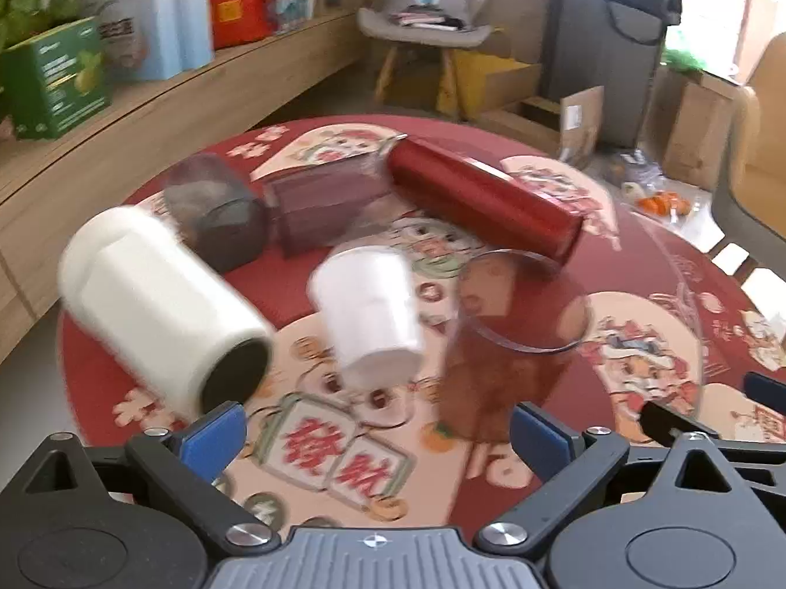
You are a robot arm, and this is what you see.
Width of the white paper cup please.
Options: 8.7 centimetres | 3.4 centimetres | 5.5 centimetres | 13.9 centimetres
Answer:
5.5 centimetres
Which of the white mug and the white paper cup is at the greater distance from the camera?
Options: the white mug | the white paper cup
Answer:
the white paper cup
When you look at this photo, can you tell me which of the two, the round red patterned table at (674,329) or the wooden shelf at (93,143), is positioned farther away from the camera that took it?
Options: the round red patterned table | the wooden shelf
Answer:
the wooden shelf
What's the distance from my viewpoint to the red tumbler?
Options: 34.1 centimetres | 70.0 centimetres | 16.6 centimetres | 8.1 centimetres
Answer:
34.1 centimetres
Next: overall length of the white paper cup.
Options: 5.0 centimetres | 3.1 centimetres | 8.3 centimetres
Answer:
8.3 centimetres
